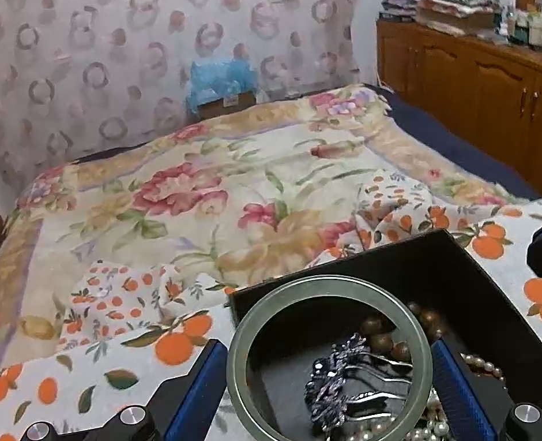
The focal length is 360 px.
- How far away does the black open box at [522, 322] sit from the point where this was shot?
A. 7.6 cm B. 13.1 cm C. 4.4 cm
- B
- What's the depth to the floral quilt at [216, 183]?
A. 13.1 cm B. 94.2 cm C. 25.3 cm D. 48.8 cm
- B
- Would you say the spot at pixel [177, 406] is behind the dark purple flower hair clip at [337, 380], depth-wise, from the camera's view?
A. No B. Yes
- A
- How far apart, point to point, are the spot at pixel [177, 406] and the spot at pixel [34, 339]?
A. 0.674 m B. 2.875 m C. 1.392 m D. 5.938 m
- A
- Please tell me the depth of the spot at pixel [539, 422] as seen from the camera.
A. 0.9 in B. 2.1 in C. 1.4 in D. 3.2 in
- B
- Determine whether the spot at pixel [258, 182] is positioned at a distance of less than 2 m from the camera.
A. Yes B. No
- A
